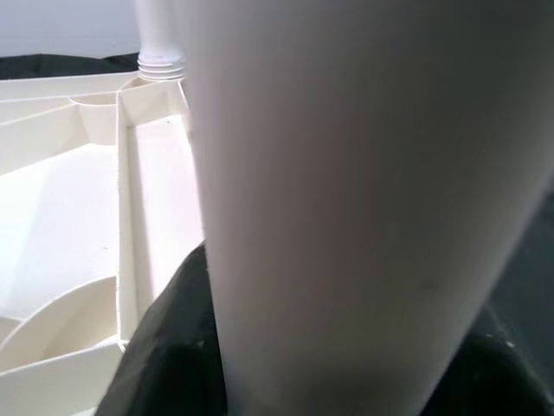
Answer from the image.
What's the distance between the surface at (493, 182) and the leg @ (363, 199), in centimeters? Just the number.
Answer:
2.2
distance camera the leg @ (363, 199)
Give it in centimeters. Just the number.
Answer:
5.3
Estimate how far from the lens the surface at (56, 236) is. Give it in centimeters. Just the number.
Answer:
15.9
Which one is more distant from the lens: the surface at (66, 182) or the surface at (226, 366)?
Answer:
surface at (66, 182)
Which is the more faraway one, the surface at (71, 162) or the surface at (493, 182)?
Answer:
surface at (71, 162)
Compared with the surface at (464, 81), is the surface at (24, 273) farther from the camera?
Answer:
yes
If you measured straight from the surface at (226, 366) to the surface at (71, 162) with a ruler, what would you get, in centimeters? Just the number.
Answer:
20.3
